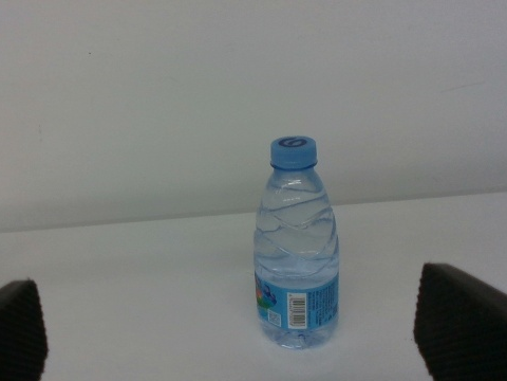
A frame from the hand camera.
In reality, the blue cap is 3.0 centimeters wide.
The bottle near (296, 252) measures 5.8 centimeters across.
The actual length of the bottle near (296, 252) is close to 16.2 centimeters.
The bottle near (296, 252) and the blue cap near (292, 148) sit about 7.3 centimeters from each other.
